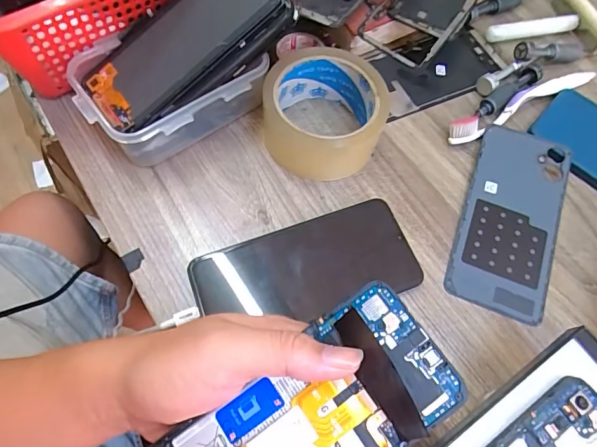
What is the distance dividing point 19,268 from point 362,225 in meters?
0.42

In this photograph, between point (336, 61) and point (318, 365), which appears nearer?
point (318, 365)

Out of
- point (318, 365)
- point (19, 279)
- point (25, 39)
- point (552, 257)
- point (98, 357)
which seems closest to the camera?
point (318, 365)

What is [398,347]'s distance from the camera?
0.21 m

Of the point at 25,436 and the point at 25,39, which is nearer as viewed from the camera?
the point at 25,436

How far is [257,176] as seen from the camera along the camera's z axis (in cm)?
33.7

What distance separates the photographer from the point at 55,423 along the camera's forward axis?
0.25m

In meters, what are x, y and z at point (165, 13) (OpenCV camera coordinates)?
(-0.103, -0.163, 0.317)

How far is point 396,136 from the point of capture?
14.15 inches

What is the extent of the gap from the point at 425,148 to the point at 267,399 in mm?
250

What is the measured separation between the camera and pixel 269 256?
29.6cm

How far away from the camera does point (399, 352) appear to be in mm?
207

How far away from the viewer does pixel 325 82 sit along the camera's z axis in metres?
0.35

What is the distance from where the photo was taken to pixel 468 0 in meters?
0.39

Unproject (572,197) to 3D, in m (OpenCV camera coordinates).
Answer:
(0.229, -0.022, 0.340)

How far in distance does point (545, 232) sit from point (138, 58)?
0.35 m

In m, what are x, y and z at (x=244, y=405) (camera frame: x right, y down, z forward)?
(-0.028, 0.093, 0.208)

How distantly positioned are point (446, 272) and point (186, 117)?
0.23 m

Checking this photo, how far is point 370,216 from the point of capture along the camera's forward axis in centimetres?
31.2

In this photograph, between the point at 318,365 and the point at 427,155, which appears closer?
the point at 318,365

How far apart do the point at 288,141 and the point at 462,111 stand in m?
0.17

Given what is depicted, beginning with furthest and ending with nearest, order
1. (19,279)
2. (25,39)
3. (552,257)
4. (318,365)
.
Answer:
(19,279) > (552,257) > (25,39) > (318,365)

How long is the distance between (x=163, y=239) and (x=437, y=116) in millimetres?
261
